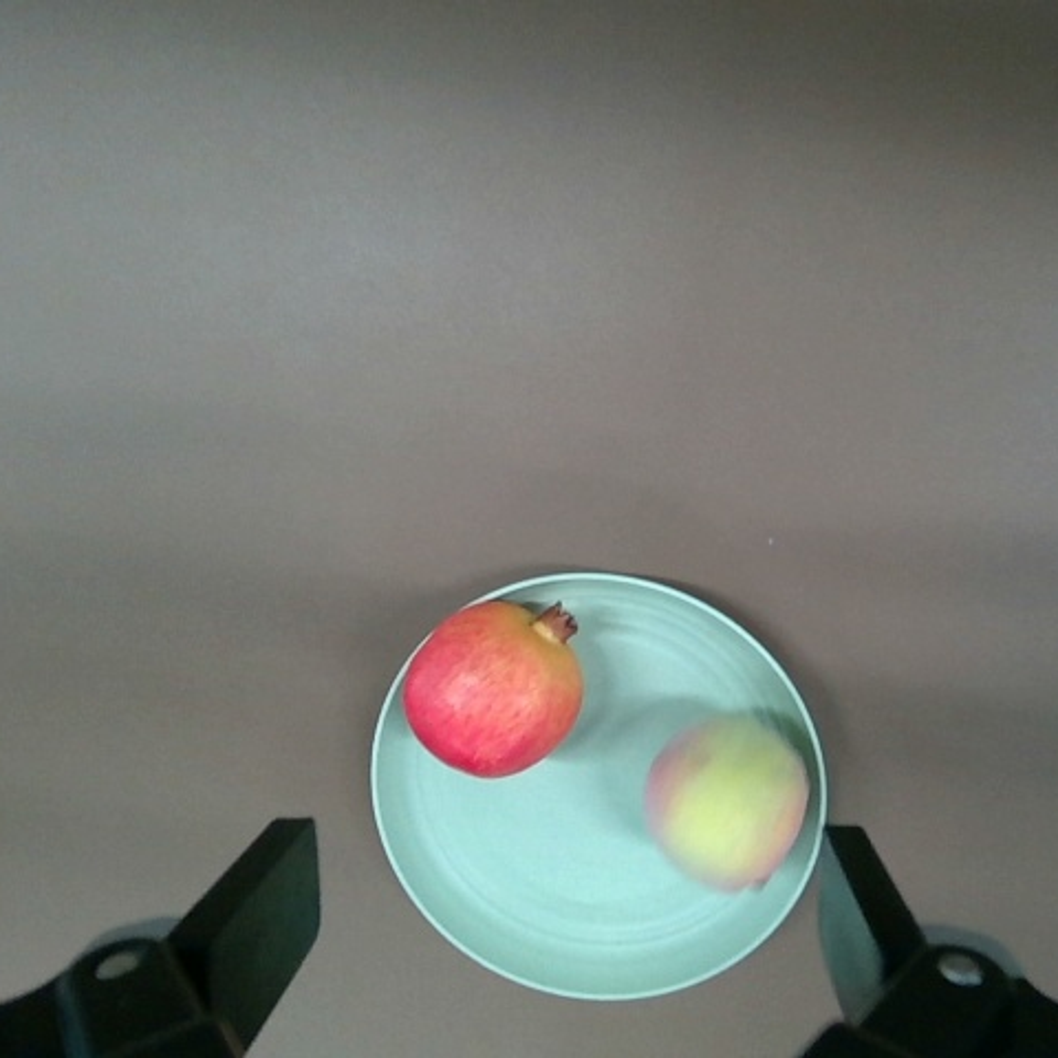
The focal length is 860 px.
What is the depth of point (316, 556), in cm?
43.7
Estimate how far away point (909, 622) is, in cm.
41.1
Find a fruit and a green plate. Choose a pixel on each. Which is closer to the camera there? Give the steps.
Fruit: pixel (492, 688), depth ≈ 36.8 cm
Green plate: pixel (536, 869), depth ≈ 44.8 cm
Depths: 36.8 < 44.8
Closer: fruit
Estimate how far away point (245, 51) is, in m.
0.400
